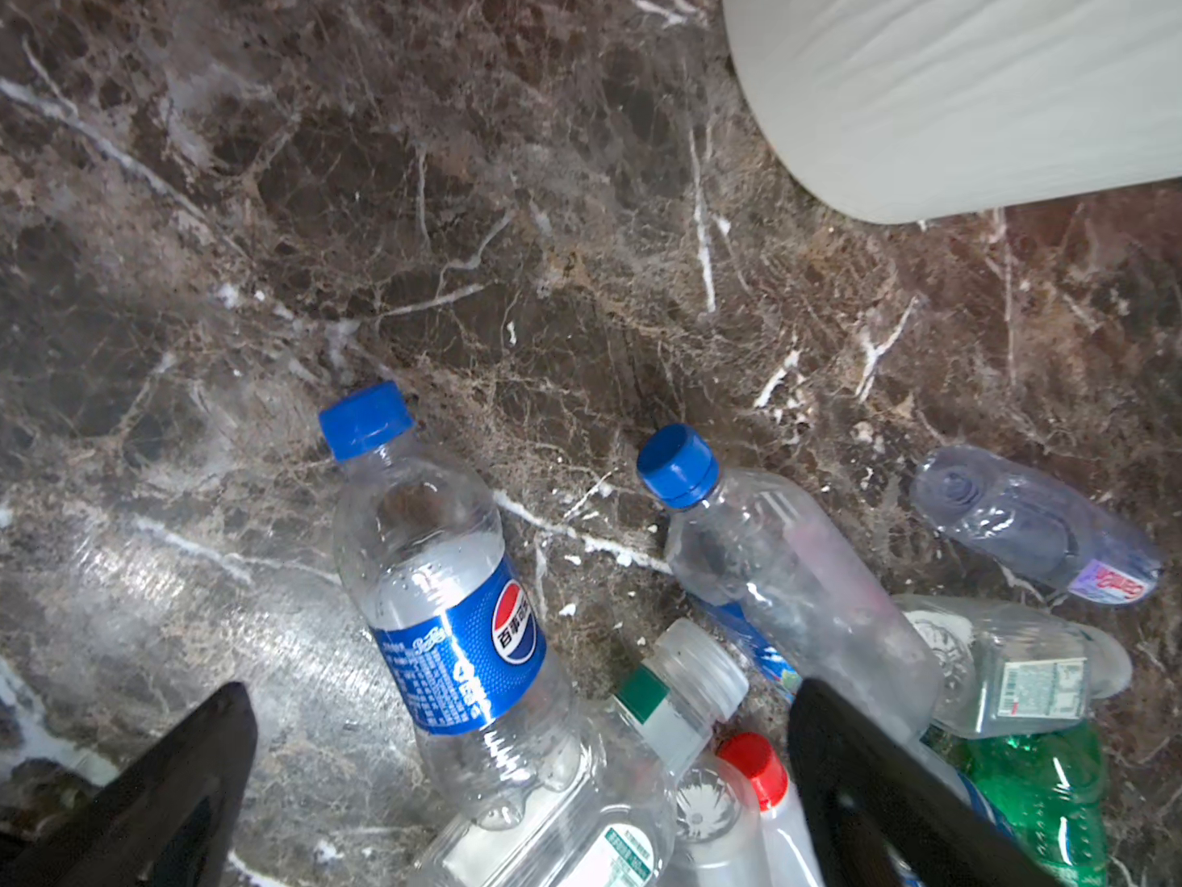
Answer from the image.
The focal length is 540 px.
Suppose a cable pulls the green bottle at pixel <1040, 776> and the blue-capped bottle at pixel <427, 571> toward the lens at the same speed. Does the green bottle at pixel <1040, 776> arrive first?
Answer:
No
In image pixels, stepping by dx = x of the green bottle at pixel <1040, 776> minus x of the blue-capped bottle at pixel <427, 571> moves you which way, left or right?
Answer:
Right
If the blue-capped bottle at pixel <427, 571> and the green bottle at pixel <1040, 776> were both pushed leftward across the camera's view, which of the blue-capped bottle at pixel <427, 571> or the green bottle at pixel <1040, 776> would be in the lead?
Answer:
The blue-capped bottle
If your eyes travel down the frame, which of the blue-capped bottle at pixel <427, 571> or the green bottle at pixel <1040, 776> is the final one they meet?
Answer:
The green bottle
